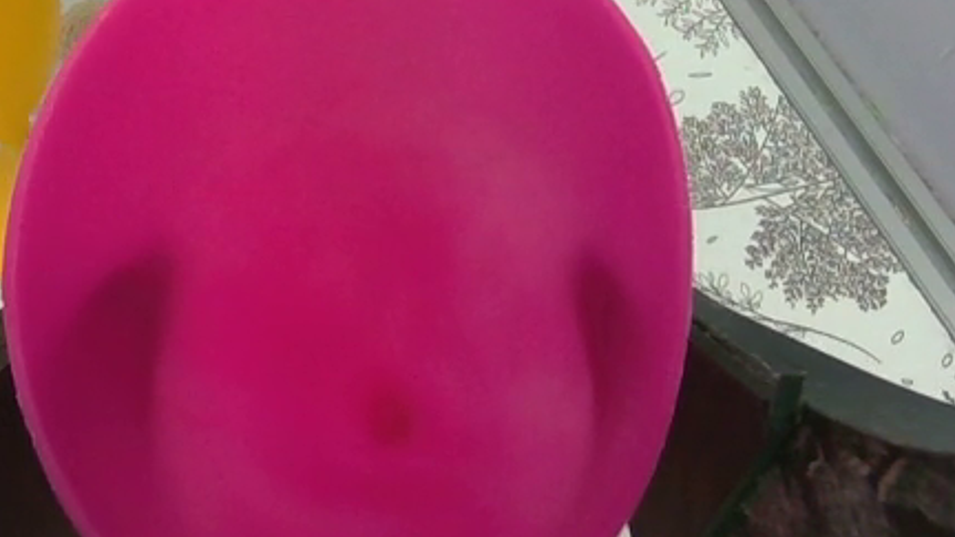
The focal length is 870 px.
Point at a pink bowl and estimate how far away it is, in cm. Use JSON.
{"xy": [348, 248], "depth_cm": 11.9}
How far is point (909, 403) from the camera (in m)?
0.082
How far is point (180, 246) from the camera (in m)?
0.110
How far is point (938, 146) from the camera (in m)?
0.337
